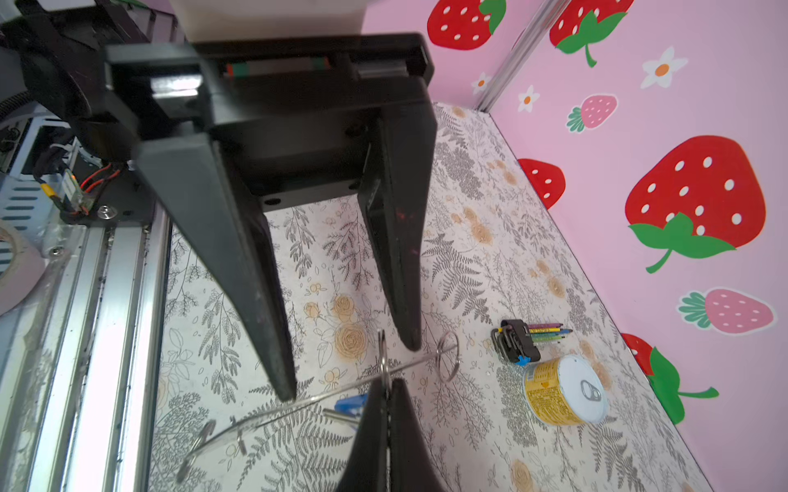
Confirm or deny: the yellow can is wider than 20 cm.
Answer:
no
